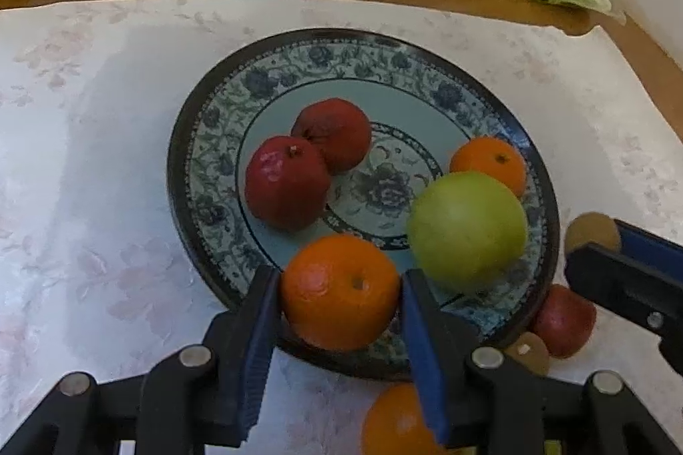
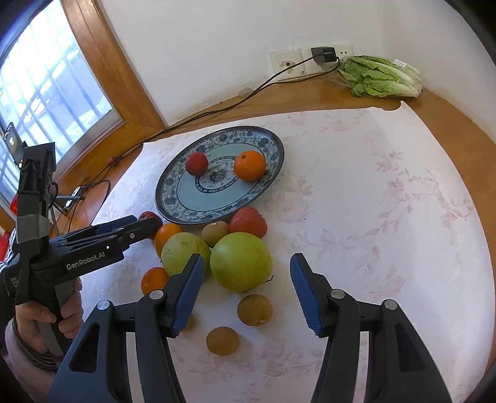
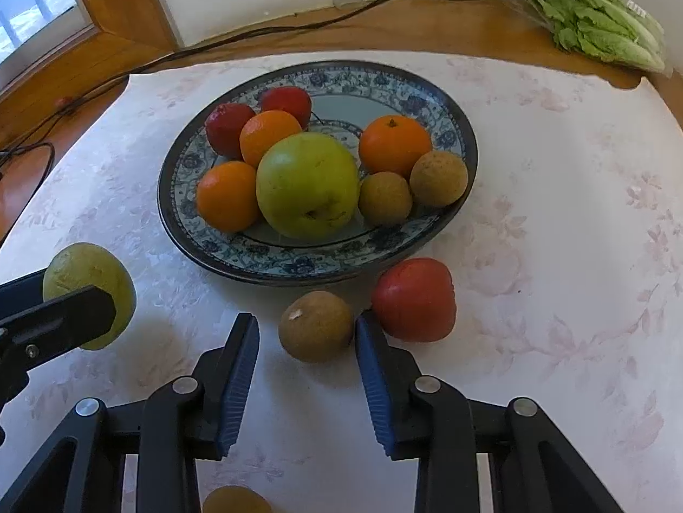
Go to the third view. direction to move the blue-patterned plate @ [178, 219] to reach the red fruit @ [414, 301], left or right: right
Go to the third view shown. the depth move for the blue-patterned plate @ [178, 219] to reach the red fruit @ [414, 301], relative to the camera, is closer
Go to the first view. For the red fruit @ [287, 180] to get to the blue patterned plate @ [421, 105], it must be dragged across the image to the right.
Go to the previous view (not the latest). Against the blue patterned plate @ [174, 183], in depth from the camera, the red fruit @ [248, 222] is closer.
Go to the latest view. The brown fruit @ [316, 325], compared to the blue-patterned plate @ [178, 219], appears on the right side in the image.
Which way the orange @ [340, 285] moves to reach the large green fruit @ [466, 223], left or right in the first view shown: right.
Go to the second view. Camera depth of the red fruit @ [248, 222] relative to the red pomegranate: closer.
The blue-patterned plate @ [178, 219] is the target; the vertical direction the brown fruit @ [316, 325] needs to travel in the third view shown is up.
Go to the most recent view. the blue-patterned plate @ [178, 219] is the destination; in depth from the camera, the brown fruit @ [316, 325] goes farther
